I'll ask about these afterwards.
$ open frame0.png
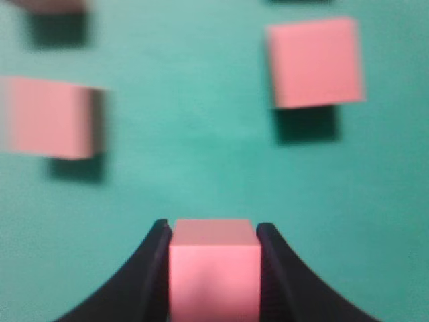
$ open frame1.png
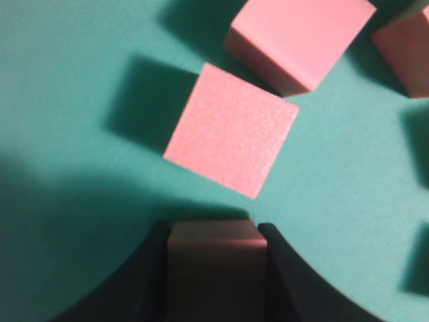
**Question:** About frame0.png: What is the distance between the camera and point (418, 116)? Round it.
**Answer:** 0.16 meters

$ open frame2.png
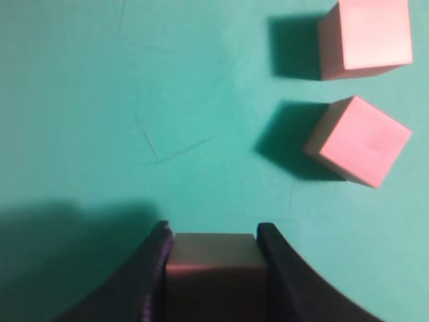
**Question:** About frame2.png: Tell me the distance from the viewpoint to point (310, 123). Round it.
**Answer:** 0.17 meters

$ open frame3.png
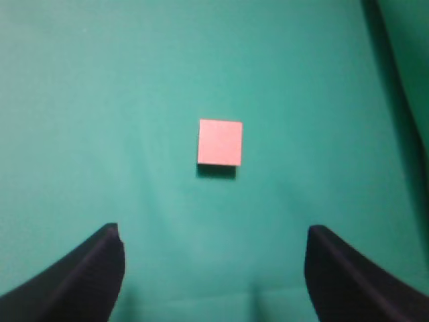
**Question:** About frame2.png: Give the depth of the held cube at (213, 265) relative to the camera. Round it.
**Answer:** 0.10 meters

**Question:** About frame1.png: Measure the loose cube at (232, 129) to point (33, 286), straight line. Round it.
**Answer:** 0.10 meters

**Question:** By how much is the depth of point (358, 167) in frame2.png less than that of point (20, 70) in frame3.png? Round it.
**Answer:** 0.11 meters

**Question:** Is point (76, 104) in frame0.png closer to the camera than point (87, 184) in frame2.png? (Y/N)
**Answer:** Y

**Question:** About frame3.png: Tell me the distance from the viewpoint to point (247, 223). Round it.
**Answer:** 0.26 meters

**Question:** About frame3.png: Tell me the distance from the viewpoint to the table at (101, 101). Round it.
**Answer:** 0.26 meters

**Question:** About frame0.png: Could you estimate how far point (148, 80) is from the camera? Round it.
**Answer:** 0.16 meters

